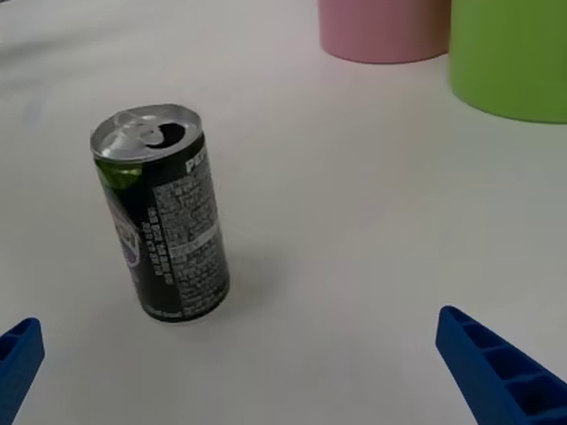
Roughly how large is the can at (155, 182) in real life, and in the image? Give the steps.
Real span ≈ 11.2 cm
Edges: (140, 106), (183, 320)
Apparent span = √((183 - 140)² + (320 - 106)²) = 218 px
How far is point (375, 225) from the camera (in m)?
0.332
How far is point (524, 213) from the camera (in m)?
0.325
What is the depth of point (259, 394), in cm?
24.2
